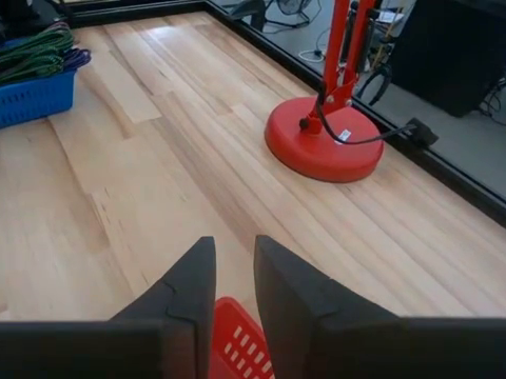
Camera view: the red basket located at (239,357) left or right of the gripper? right
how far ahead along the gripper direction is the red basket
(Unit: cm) 8.5
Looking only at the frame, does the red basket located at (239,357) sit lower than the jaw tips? yes
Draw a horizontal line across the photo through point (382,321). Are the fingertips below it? no
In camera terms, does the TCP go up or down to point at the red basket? down
